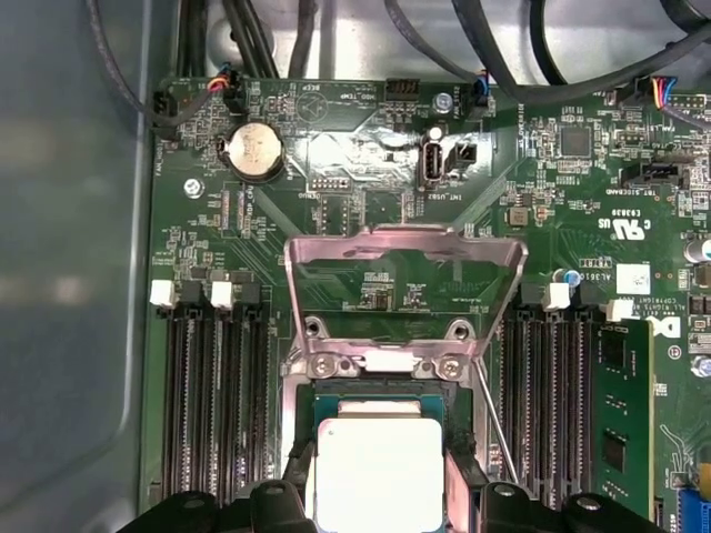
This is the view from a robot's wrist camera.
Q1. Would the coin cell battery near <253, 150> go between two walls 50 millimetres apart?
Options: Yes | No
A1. Yes

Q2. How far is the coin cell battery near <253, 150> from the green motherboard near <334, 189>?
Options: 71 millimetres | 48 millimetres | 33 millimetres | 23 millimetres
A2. 33 millimetres

